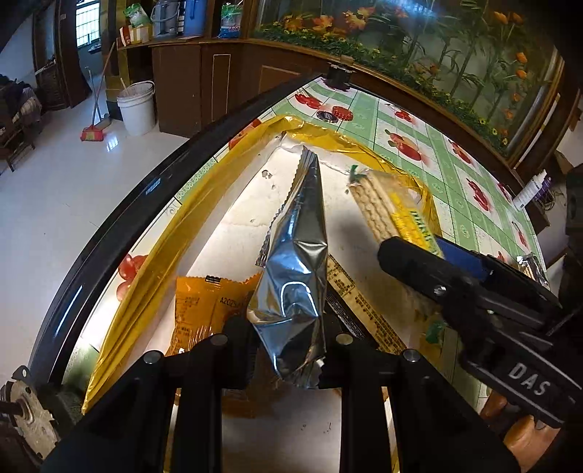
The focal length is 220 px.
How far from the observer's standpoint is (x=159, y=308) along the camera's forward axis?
0.384 feet

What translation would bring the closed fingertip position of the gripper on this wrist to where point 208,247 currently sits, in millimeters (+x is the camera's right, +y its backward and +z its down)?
(-53, -32, -28)

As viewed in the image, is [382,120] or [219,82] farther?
[219,82]

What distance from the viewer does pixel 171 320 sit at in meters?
0.128

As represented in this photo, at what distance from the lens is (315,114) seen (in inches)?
12.84

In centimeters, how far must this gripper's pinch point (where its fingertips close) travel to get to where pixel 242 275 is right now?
3.9

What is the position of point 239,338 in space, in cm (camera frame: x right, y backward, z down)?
(-1.7, -8.3, 4.0)

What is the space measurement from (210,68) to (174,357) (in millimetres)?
1431

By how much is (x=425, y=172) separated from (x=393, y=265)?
11.69 inches

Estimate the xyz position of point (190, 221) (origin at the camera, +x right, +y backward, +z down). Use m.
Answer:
(-0.056, -0.133, -0.011)

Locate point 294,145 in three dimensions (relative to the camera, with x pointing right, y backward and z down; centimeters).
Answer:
(1.5, -22.9, -10.1)

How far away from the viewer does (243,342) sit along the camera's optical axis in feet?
0.264

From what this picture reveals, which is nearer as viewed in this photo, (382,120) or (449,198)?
(449,198)

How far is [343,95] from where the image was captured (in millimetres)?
418

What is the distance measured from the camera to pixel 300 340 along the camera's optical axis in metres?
0.076

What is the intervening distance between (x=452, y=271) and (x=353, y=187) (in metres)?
0.071

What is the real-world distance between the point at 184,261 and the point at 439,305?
146 mm

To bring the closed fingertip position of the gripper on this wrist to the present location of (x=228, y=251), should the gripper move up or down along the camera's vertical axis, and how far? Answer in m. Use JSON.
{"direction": "up", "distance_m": 0.025}

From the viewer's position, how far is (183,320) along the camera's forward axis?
4.45 inches

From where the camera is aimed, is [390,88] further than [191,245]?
Yes

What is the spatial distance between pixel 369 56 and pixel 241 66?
742mm

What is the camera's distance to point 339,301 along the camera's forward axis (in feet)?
0.448

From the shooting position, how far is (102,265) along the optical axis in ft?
0.422

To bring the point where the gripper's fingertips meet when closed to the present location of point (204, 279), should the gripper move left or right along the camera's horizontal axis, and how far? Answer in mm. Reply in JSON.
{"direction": "left", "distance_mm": 45}

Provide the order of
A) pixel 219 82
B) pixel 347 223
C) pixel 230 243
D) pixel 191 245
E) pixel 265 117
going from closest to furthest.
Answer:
pixel 191 245
pixel 230 243
pixel 347 223
pixel 265 117
pixel 219 82

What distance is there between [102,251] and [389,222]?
0.646ft

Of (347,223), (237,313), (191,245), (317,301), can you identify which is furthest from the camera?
(347,223)
